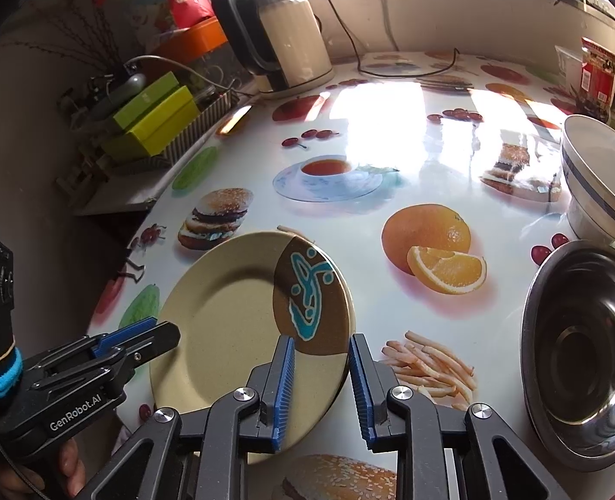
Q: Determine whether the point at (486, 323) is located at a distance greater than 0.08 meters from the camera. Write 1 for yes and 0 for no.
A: 1
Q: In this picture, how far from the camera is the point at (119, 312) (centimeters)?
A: Approx. 25.2 centimeters.
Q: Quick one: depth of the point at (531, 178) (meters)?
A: Approx. 0.169 meters.
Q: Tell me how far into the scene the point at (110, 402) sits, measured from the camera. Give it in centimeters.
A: Approx. 8.1 centimeters.
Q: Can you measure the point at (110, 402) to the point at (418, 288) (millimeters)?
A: Approx. 184 millimeters.
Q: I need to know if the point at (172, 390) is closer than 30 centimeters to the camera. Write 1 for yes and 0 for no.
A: 1
